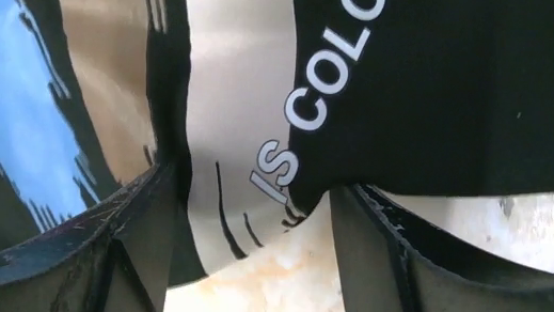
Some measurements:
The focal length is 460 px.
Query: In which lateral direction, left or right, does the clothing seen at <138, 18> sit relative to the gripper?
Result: Left.
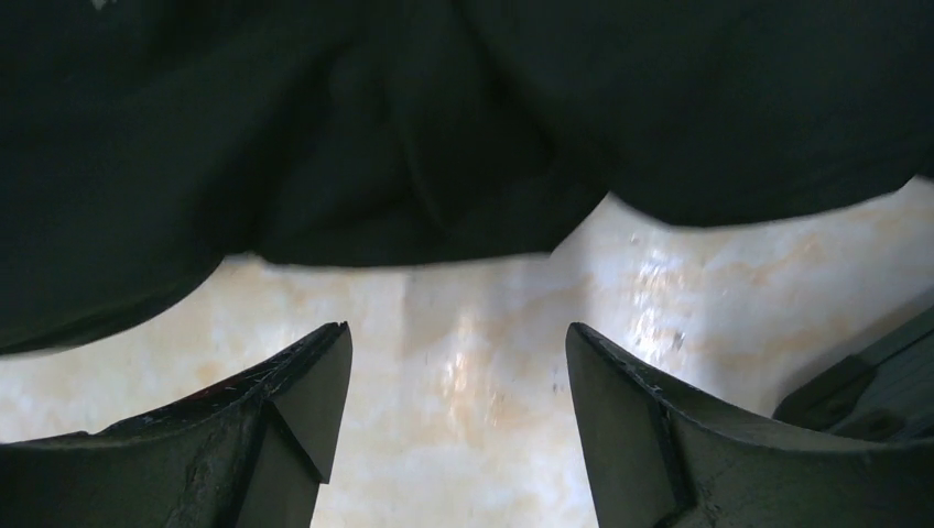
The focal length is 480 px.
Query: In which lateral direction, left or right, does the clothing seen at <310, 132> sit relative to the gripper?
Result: Left.
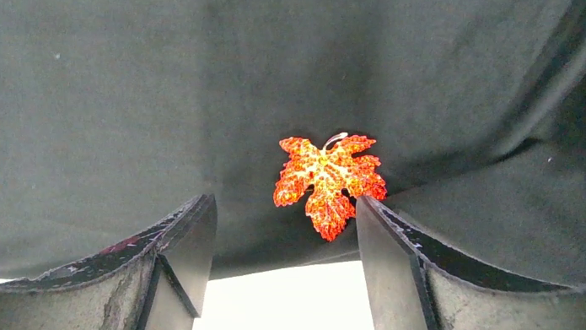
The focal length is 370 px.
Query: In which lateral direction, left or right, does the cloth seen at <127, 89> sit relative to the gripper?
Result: Left.
